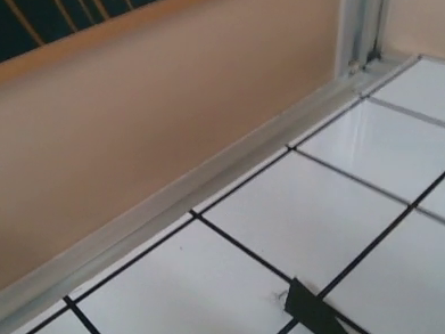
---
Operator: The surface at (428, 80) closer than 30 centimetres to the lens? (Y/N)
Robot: N
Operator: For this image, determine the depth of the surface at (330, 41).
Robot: 49.7 centimetres
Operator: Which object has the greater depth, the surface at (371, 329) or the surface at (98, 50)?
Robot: the surface at (98, 50)
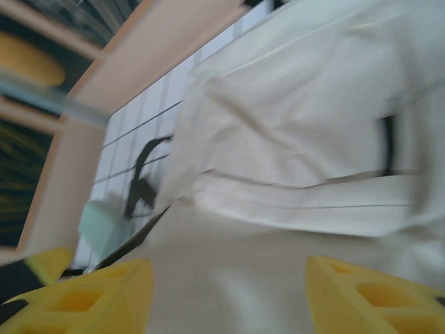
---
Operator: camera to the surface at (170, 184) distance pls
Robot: 40.1 centimetres
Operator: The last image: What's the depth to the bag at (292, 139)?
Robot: 25.1 centimetres
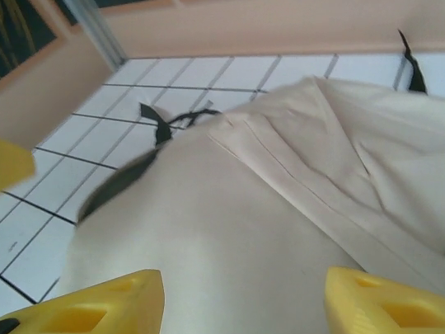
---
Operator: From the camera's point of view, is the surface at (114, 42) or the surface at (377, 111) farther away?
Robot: the surface at (114, 42)
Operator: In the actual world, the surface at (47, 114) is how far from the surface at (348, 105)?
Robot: 64.3 centimetres
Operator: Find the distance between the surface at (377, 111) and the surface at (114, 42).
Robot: 68.1 centimetres
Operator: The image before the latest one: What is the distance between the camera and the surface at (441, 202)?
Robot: 16.0 centimetres
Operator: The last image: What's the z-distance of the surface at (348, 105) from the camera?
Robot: 37.9 centimetres
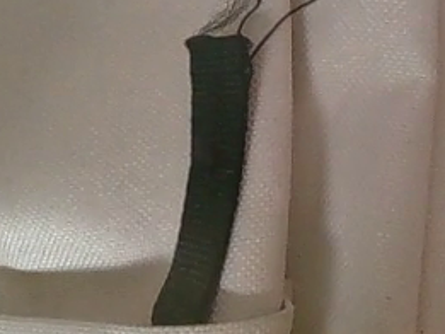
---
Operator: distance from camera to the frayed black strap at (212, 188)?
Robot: 11.3 centimetres
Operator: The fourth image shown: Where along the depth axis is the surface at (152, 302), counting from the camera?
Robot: 12.2 centimetres
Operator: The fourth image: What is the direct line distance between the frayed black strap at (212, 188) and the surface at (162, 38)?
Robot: 3.1 centimetres
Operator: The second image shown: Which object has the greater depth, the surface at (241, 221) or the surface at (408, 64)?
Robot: the surface at (241, 221)
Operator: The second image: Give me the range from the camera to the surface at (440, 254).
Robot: 15.7 centimetres
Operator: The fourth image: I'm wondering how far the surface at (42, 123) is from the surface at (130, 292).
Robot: 3.6 centimetres
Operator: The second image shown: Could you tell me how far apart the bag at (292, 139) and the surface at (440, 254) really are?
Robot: 13.6 centimetres
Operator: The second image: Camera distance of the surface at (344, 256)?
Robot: 19.6 centimetres
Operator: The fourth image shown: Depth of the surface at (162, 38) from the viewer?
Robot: 12.5 centimetres
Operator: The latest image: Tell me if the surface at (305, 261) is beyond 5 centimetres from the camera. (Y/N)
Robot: Y
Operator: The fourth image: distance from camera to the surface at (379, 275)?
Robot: 11.0 centimetres
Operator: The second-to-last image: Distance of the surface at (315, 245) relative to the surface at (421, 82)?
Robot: 31.5 centimetres
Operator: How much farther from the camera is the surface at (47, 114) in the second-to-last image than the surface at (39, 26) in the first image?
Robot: 46.1 centimetres
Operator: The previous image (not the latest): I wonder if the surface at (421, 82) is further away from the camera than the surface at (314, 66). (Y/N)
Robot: N
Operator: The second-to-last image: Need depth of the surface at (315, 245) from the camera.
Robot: 21.0 centimetres
